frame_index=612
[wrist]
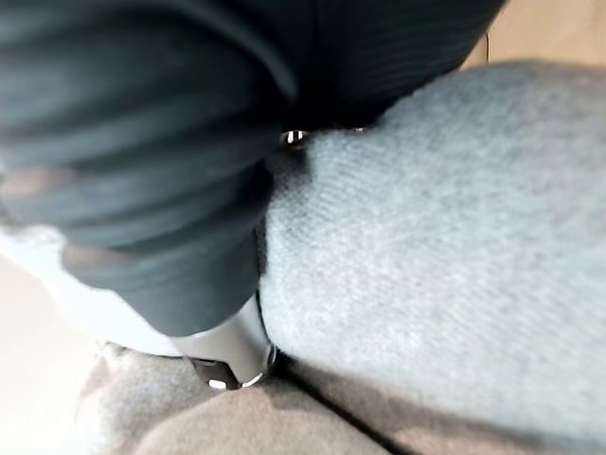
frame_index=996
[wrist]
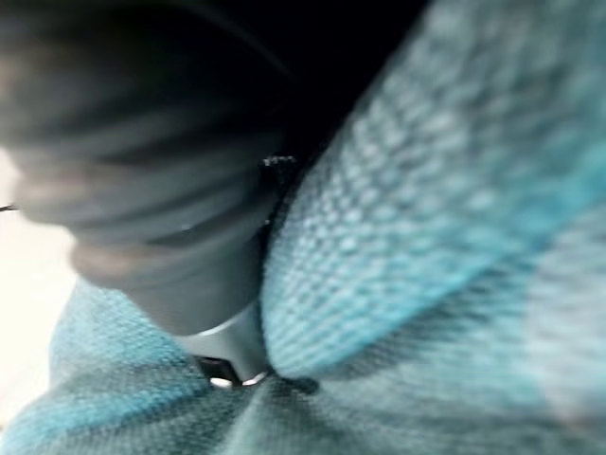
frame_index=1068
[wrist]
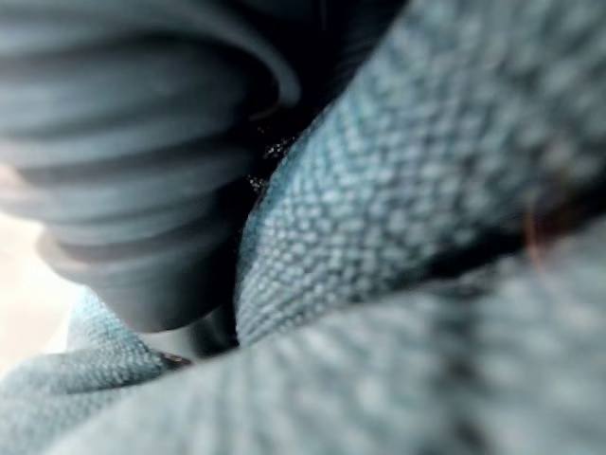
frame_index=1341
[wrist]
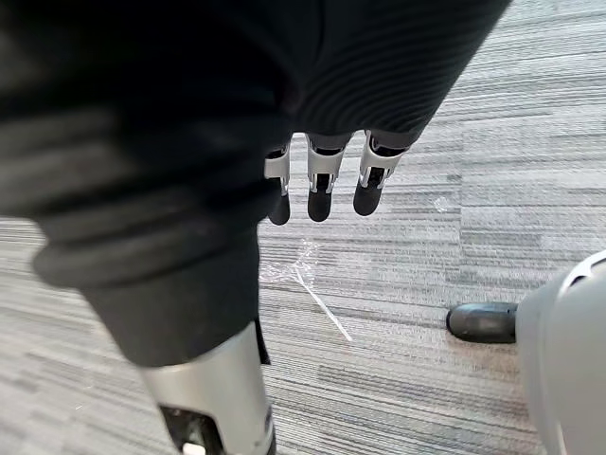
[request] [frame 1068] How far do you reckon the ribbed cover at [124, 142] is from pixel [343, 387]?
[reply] About 0.038 m, straight-line.
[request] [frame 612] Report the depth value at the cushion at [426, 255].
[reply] Approximately 0.048 m.
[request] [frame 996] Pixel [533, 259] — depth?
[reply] Roughly 0.028 m.
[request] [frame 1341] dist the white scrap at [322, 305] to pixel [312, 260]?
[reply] Straight line: 0.096 m.
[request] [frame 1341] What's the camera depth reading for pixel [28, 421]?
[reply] About 0.833 m.
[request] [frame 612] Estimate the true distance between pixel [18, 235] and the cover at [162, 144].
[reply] 0.051 m or so.
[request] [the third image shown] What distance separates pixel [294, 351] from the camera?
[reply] Around 0.033 m.
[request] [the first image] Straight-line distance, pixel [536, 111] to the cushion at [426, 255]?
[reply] That's roughly 0.025 m.
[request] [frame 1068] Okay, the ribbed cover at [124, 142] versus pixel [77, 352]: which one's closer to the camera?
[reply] The ribbed cover at [124, 142], I think.
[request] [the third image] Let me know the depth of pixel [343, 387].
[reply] That's 0.028 m.
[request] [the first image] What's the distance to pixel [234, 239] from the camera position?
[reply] About 0.048 m from the camera.
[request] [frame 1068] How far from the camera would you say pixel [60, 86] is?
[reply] I'd say 0.030 m.
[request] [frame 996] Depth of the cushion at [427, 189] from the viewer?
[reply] Roughly 0.032 m.
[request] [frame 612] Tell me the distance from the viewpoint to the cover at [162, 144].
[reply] Its depth is about 0.035 m.
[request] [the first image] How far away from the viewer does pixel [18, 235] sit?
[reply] About 0.060 m from the camera.
